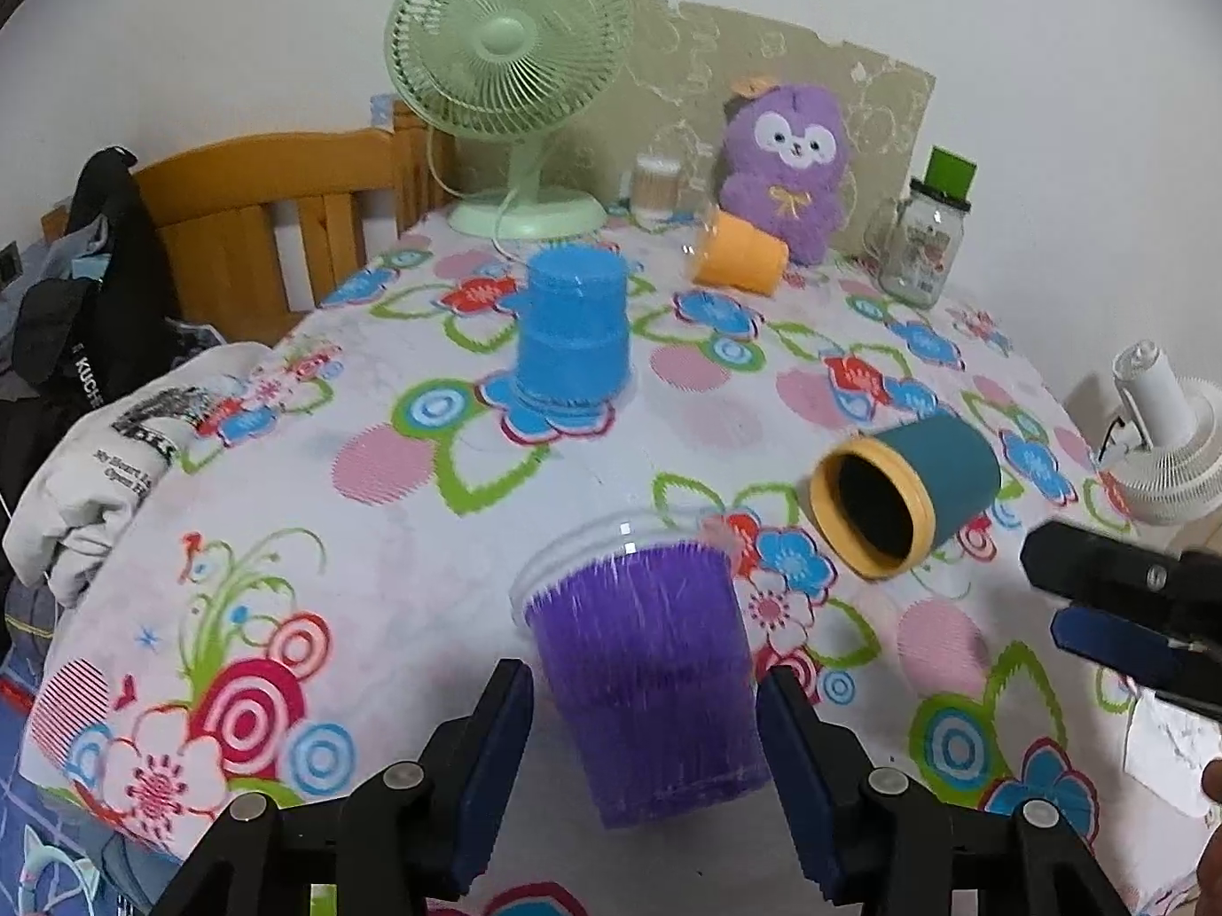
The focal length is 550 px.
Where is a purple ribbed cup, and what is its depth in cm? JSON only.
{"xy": [649, 676], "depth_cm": 13.2}
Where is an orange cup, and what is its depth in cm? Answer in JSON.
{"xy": [740, 254], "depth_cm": 41.2}
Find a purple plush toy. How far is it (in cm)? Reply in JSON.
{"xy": [784, 166], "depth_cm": 46.5}
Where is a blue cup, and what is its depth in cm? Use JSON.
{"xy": [574, 334], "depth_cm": 26.7}
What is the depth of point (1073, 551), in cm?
10.2
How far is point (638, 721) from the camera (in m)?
0.131
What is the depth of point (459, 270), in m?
0.421
